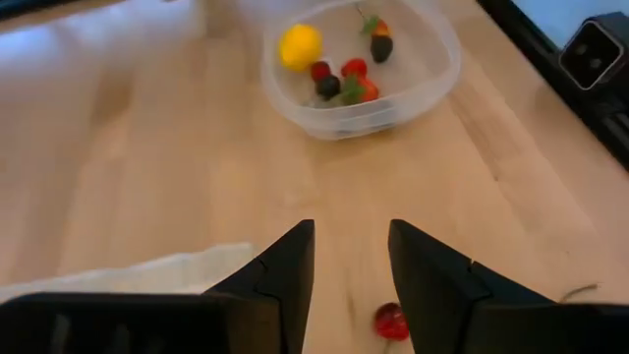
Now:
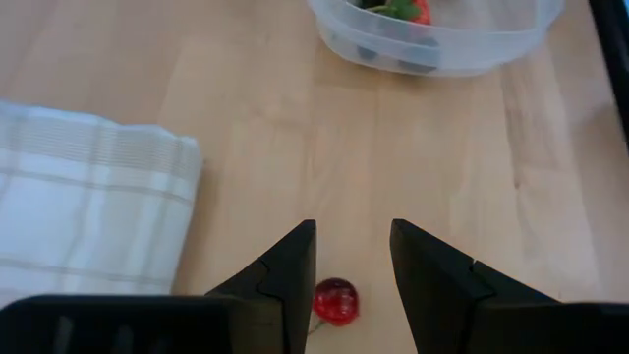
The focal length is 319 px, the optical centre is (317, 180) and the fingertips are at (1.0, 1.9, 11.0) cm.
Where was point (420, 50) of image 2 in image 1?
[381, 114]
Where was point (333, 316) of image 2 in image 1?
[394, 333]
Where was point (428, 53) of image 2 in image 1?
[388, 113]
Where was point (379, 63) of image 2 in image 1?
[356, 133]
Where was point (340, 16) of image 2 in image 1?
[315, 118]
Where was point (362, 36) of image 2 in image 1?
[336, 124]
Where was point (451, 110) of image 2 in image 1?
[423, 141]
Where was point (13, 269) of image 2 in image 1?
out of view
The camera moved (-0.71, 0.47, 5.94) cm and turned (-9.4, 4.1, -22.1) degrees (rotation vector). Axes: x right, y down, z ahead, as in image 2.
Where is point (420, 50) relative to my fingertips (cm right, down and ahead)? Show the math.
Same point in image 1: (381, 114)
Lens distortion: small
Without the rotation = (381, 114) rotated by (9.4, -4.1, 22.1) degrees = (391, 86)
Shift in y = 86 − 50 = 36 px
Pixels from centre = 86 − 180 = -94 px
Depth = (focal length × move down − pixels from centre × move ahead) ÷ shift = (319 × 0.47 − (-94) × 5.94) ÷ 36 = (149.93 − (-558.36)) ÷ 36 = 708.29 ÷ 36 = 19.7 cm
Right of the camera = (x − centre x) × depth ÷ focal length = (420 − 317) × 19.7 ÷ 319 = 6.4 cm
Down from the camera = (y − centre y) × depth ÷ focal length = (50 − 180) × 19.7 ÷ 319 = -8.0 cm
Offset = (right, down, depth) − fingertips = (6.4, -8.0, 19.7) − (1.0, 1.9, 11.0) = (5.4, -9.9, 8.7) cm
Would the fingertips close on that exact spot? no
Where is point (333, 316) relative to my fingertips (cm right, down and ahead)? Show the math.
Same point in image 1: (394, 333)
Lens distortion: small
Without the rotation = (394, 333) rotated by (9.4, -4.1, 22.1) degrees = (318, 285)
Shift in y = 285 − 316 = -31 px
Pixels from centre = 285 − 180 = 105 px
Depth = (focal length × move down − pixels from centre × move ahead) ÷ shift = (319 × 0.47 − 105 × 5.94) ÷ (-31) = (149.93 − 623.7) ÷ (-31) = -473.77 ÷ (-31) = 15.3 cm
Right of the camera = (x − centre x) × depth ÷ focal length = (333 − 317) × 15.3 ÷ 319 = 0.8 cm
Down from the camera = (y − centre y) × depth ÷ focal length = (316 − 180) × 15.3 ÷ 319 = 6.5 cm
Offset = (right, down, depth) − fingertips = (0.8, 6.5, 15.3) − (1.0, 1.9, 11.0) = (-0.2, 4.6, 4.3) cm
Would the fingertips close on that exact spot? no
